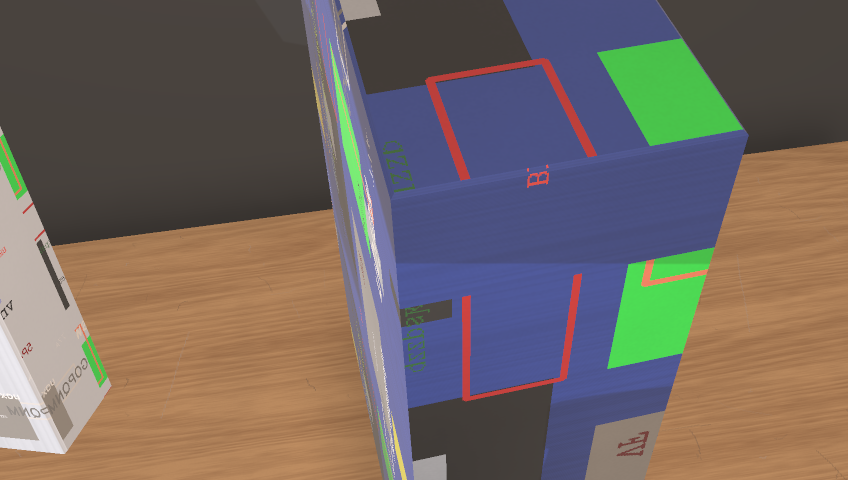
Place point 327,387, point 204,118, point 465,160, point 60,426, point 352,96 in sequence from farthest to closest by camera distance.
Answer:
point 204,118 > point 327,387 > point 60,426 > point 352,96 > point 465,160

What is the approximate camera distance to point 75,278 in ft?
1.704

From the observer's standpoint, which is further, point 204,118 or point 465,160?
point 204,118

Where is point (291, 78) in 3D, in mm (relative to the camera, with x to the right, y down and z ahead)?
(-69, -84, 492)

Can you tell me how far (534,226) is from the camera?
15.7 centimetres

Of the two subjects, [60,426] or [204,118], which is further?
[204,118]

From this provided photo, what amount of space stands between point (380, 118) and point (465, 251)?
0.026m

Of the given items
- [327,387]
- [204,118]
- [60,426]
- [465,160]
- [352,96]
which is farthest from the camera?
[204,118]

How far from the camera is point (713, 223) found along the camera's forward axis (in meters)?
0.168

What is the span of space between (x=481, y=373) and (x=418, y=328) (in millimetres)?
23

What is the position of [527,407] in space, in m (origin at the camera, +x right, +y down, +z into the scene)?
(0.022, 0.036, 0.201)

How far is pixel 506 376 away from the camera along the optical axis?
190 millimetres

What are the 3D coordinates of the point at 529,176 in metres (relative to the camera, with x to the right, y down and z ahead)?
(0.017, -0.010, 0.148)

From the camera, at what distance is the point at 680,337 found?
0.193m

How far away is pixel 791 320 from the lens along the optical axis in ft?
1.591

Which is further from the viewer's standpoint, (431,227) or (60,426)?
(60,426)

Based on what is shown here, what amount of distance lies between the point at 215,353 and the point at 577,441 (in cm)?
30.2

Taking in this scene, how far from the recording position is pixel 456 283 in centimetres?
16.4

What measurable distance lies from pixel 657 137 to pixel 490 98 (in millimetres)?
28

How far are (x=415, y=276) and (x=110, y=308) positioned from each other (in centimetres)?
38.4

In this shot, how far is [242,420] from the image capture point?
1.496 feet

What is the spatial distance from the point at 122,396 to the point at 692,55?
37.7 centimetres

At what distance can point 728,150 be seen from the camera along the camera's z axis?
0.154 m
